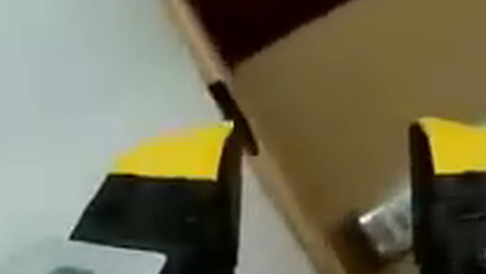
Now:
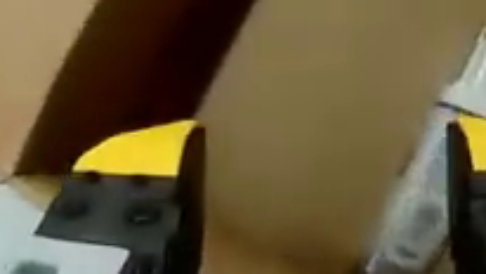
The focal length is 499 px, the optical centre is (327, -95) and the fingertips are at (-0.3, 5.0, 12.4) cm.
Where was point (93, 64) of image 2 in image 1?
out of view
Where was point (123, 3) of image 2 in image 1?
out of view
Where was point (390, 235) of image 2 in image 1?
[386, 212]
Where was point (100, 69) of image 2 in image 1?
out of view
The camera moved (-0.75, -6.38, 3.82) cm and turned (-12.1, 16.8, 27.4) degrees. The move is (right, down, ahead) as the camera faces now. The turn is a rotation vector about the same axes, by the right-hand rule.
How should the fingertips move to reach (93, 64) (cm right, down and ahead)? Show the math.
Match in image 1: out of view, so can't triangulate
Depth: about 15.2 cm
Right of the camera: about -8.0 cm
Down from the camera: about 5.5 cm
Offset = (right, down, depth) - fingertips = (-8.0, 5.5, 15.2) - (-0.3, 5.0, 12.4) = (-7.7, 0.5, 2.8) cm
Between the fingers? no
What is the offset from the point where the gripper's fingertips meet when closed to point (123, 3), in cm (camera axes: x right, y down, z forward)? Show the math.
Match in image 1: out of view, so can't triangulate
Depth: about 15.9 cm
Right of the camera: about -7.0 cm
Down from the camera: about 3.4 cm
Offset = (right, down, depth) - fingertips = (-7.0, 3.4, 15.9) - (-0.3, 5.0, 12.4) = (-6.7, -1.6, 3.5) cm
Between the fingers? no
